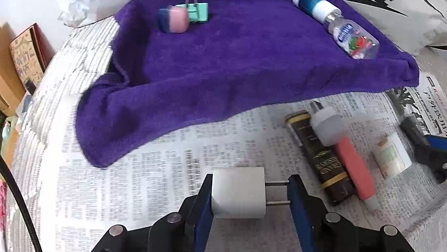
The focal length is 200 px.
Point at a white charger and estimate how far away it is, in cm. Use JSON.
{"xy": [237, 192], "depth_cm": 9.7}
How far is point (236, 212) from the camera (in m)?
0.094
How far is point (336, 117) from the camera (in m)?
0.133
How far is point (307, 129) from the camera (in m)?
0.151
